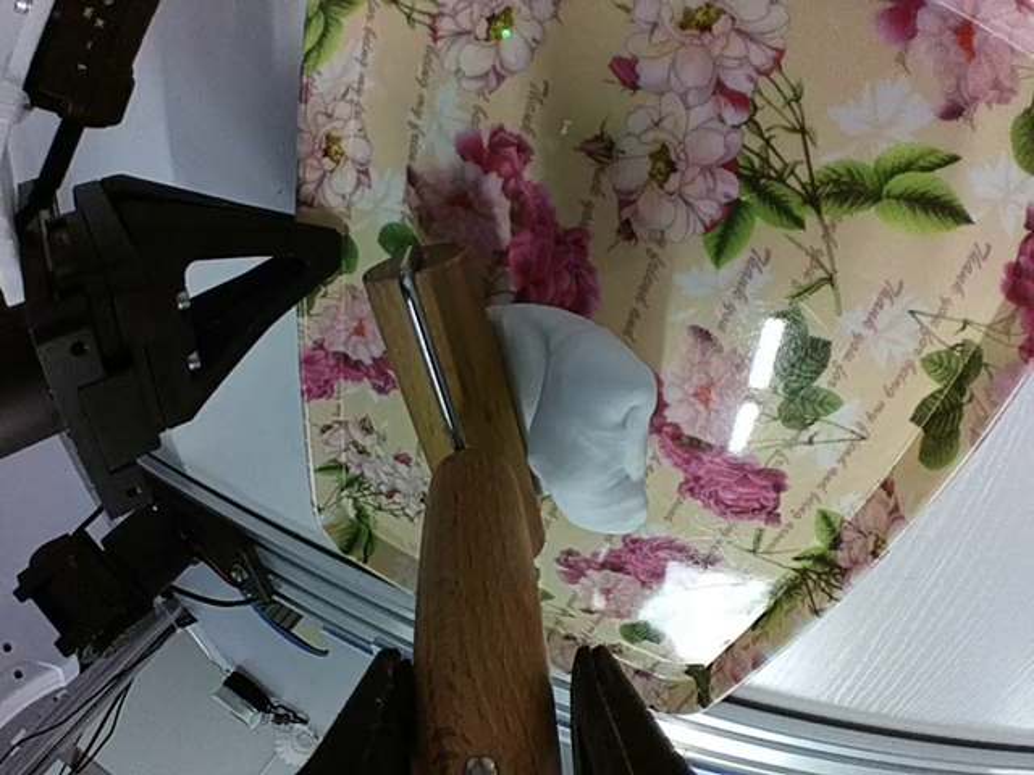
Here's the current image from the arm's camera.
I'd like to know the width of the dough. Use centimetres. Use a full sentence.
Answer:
The width across the dough works out to 3.6 cm.
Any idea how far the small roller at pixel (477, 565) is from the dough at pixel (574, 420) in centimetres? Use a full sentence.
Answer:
The Euclidean distance from the small roller to the dough measures 5.2 cm.
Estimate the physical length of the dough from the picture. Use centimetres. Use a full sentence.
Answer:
The longest visible dimension of the dough is 6.6 cm.
